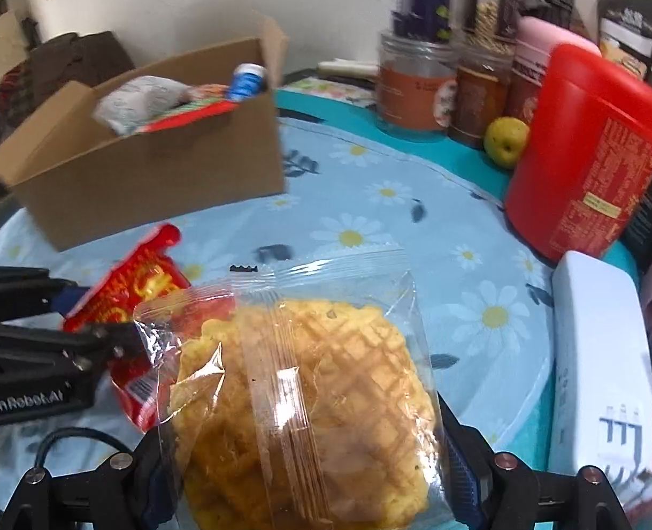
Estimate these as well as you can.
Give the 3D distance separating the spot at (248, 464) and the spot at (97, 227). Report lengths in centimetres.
About 26 centimetres

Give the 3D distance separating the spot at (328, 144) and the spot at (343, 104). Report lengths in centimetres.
About 13 centimetres

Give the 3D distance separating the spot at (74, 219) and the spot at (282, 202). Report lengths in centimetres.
About 18 centimetres

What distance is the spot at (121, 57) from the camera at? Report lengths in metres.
About 0.66 metres

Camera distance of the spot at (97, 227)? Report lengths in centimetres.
About 23 centimetres

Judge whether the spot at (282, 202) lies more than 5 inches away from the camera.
Yes

